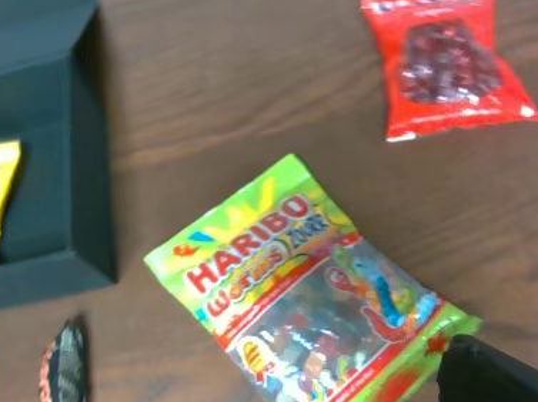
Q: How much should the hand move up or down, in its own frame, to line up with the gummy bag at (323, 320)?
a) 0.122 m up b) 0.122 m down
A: b) 0.122 m down
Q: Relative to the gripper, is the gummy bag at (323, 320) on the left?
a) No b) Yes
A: a) No
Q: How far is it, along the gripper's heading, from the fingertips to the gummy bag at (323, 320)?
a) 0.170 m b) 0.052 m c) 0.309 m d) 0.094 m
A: a) 0.170 m
